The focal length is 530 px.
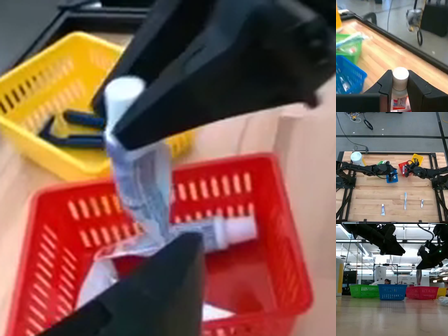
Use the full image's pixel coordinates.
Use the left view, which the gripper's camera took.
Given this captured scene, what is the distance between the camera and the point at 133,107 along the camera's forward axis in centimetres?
20.6

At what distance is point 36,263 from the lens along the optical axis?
1.019 feet

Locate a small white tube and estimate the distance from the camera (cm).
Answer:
(143,189), 23.8 cm

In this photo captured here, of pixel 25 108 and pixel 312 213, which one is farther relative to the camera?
pixel 25 108

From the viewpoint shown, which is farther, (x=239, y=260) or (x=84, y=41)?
(x=84, y=41)

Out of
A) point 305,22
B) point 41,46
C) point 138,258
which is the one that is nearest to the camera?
point 305,22

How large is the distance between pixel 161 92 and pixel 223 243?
0.157 meters

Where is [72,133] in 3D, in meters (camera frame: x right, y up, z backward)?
(-0.078, 0.029, -0.460)

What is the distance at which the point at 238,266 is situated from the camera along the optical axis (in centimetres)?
33.2

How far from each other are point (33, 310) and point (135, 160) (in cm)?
11.9

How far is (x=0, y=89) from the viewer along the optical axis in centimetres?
43.7

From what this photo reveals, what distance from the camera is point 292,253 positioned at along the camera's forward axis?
0.267 m

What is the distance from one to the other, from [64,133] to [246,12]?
306 millimetres

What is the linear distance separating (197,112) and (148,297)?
0.445 feet

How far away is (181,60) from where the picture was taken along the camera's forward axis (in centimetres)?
19.9

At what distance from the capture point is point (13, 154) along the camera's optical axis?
45.9cm

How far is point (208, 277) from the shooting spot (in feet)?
1.086

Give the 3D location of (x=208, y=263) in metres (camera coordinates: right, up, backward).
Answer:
(0.027, -0.061, -0.339)
